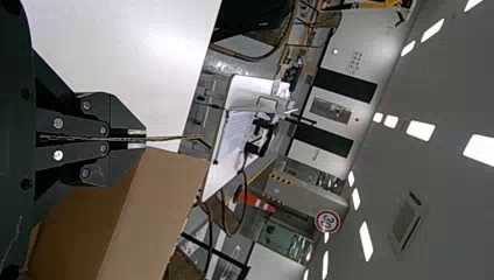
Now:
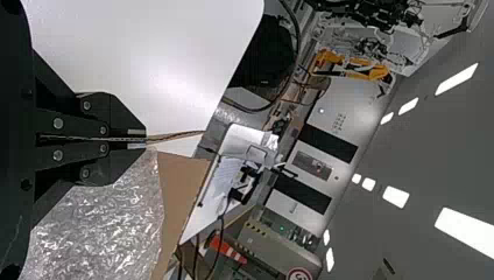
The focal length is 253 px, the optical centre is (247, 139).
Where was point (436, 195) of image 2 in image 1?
[464, 123]
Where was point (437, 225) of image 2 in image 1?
[466, 153]
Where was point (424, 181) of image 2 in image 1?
[451, 110]
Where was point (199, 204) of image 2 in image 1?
[215, 162]
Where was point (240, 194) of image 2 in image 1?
[256, 147]
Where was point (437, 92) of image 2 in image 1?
[467, 8]
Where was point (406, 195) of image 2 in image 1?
[431, 127]
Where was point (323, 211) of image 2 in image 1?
[346, 154]
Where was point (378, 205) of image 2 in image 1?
[401, 142]
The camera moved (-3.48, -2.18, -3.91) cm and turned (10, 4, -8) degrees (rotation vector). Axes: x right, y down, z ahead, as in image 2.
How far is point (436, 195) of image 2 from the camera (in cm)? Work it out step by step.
Match in image 1: (464, 123)
Lens distortion: small
Without the rotation = (464, 123) rotated by (-10, -4, 8) degrees = (435, 195)
Shift in x = 435 − 436 = -1 px, too small to triangulate
Estimated depth ≈ 342.7 cm
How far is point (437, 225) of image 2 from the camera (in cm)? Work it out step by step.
Match in image 1: (466, 153)
Lens distortion: small
Without the rotation = (466, 153) rotated by (-10, -4, 8) degrees = (437, 225)
Shift in x = 437 − 437 = 0 px, too small to triangulate
Estimated depth ≈ 297.6 cm
